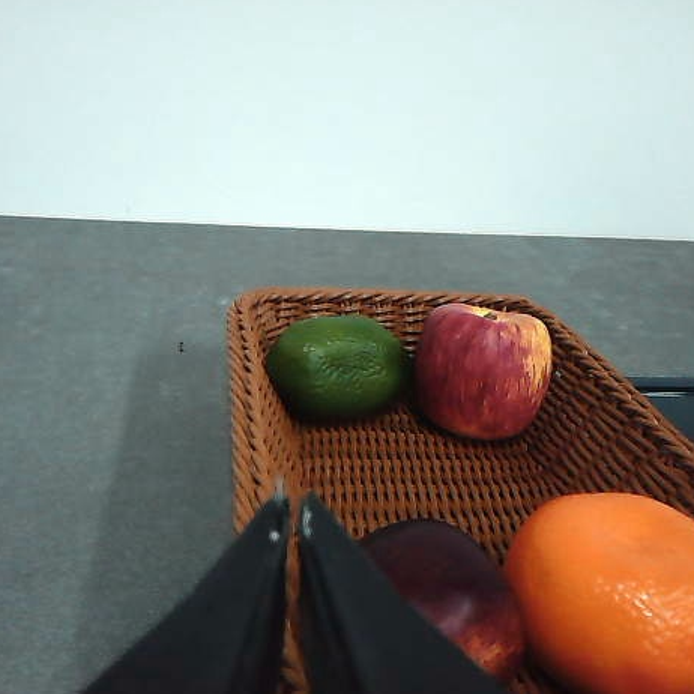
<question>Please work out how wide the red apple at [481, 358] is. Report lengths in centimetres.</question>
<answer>6.7 centimetres</answer>
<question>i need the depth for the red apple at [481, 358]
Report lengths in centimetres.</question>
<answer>34.2 centimetres</answer>
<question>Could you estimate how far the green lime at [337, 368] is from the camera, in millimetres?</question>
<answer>355 millimetres</answer>
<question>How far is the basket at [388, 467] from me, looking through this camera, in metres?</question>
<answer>0.350 metres</answer>
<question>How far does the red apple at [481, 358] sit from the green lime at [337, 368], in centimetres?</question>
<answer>7.3 centimetres</answer>
